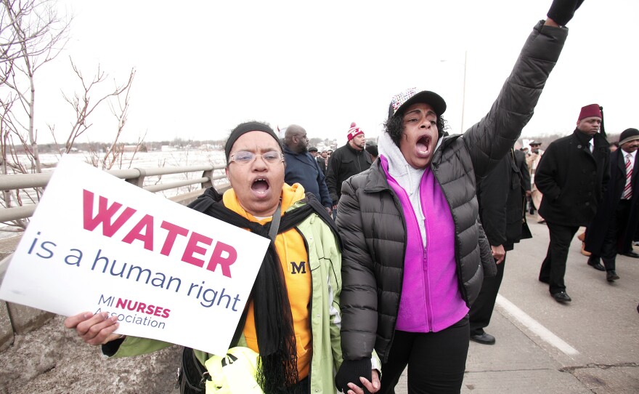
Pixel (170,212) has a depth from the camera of 1.13 meters.
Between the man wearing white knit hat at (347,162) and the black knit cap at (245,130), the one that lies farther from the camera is the man wearing white knit hat.
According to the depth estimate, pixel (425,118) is 1.45 meters from the camera.
